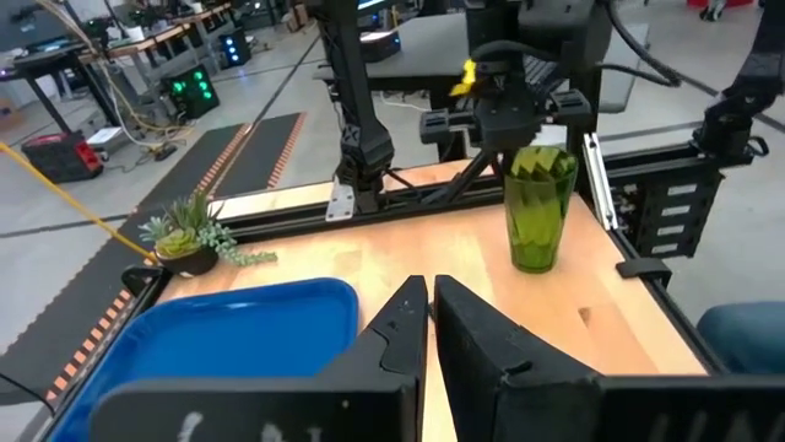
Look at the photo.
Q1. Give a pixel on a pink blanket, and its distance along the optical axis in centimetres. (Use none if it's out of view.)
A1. none

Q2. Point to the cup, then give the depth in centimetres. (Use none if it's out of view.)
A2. x=539, y=205, 48.2 cm

